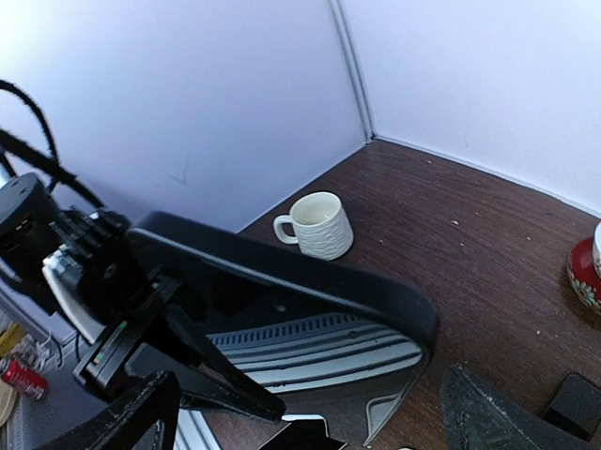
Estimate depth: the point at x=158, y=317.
15.3 cm
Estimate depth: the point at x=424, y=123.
71.0 cm
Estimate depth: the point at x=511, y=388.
29.7 cm
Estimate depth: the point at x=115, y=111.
50.9 cm
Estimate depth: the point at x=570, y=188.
46.6 cm
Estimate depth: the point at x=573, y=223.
43.1 cm
